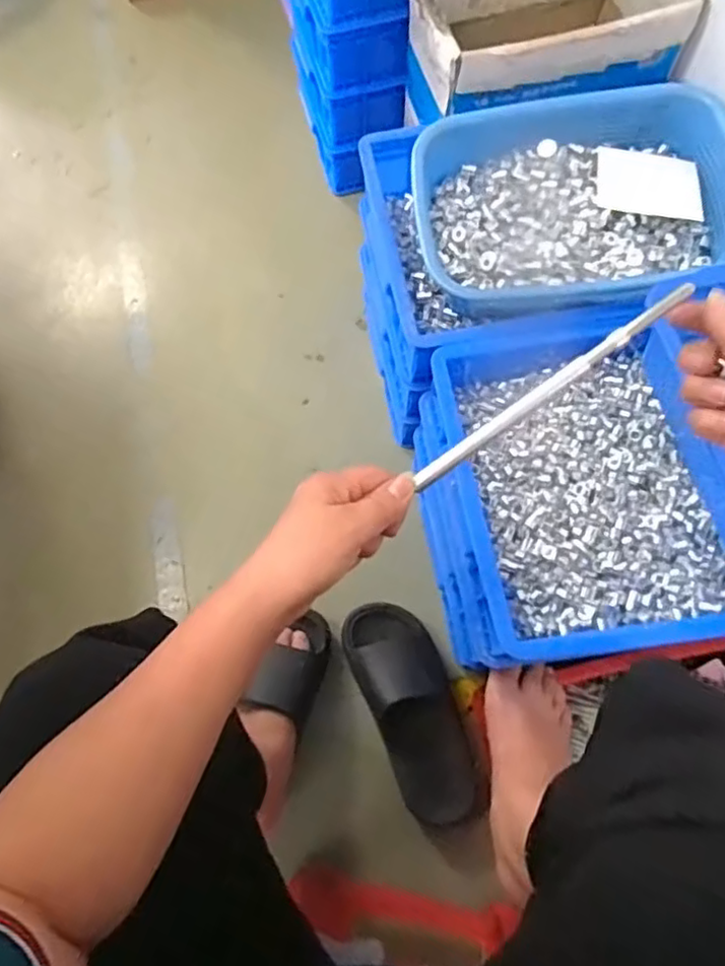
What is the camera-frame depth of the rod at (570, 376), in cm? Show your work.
Edge pixels: (413, 488), (693, 285)
Physical span across the line of sight ≈ 21.2 cm
Apparent span = √((693 - 413)² + (488 - 285)²) = 346 px
Focal length ≈ 640 px
Distance = focal length × physical span / apparent span = 640 × 21.2 / 346 = 39.2 cm
